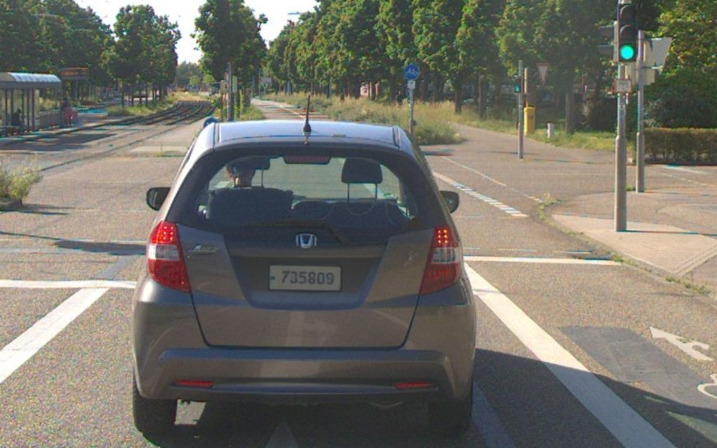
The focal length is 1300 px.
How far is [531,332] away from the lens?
9.85m

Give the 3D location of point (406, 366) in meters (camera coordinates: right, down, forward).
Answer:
(0.22, 0.61, 5.94)

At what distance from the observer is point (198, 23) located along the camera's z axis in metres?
56.2

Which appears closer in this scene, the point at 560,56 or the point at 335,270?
the point at 335,270

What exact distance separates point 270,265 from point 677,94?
4609 centimetres

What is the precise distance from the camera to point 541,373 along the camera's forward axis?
8219 millimetres

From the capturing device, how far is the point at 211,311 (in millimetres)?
5940

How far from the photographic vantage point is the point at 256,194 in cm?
755

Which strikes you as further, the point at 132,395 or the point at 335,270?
the point at 132,395

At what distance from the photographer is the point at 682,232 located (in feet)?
60.1

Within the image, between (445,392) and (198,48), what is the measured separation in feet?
203

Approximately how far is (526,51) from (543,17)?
6.24ft

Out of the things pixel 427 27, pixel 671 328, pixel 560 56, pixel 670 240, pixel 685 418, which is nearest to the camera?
pixel 685 418

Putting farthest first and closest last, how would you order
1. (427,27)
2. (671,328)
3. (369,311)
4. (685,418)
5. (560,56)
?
(427,27) > (560,56) > (671,328) > (685,418) > (369,311)

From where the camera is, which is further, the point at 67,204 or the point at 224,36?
the point at 224,36

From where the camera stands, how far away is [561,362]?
8.71 m

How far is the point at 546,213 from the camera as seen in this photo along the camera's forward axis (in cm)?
2218

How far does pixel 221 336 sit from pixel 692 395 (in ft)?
10.2

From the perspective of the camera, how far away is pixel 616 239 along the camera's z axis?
18.0 meters

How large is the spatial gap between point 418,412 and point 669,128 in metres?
38.3

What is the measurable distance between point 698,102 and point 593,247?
34108mm

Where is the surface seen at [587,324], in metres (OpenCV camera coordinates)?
(1.80, 0.75, 10.32)

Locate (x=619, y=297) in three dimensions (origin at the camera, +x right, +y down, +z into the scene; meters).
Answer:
(2.39, 0.64, 12.04)
